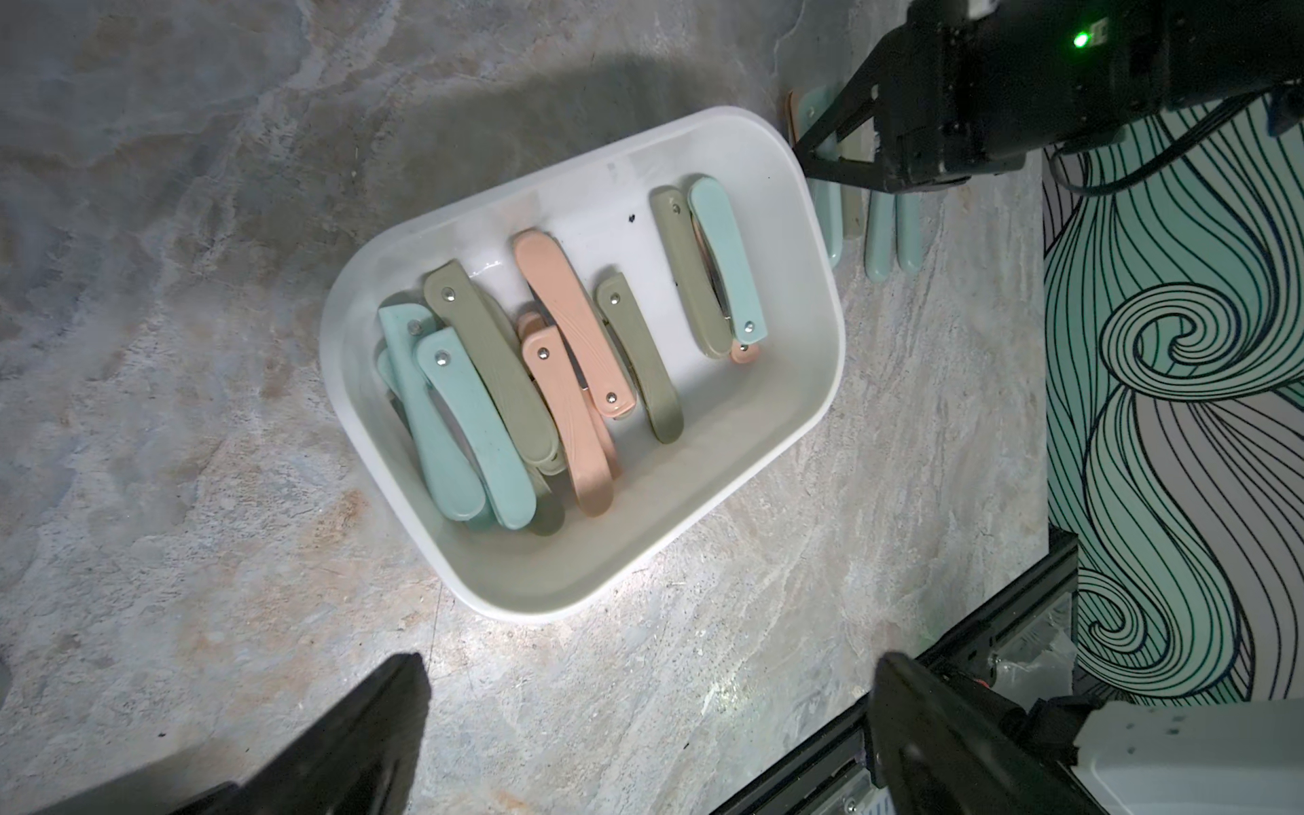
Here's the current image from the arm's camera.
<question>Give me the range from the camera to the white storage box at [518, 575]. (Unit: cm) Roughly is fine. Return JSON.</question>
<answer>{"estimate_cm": 22}</answer>
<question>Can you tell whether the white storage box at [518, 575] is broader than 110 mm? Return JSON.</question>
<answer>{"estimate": true}</answer>
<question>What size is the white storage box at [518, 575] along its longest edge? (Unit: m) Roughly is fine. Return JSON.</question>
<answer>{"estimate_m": 0.25}</answer>
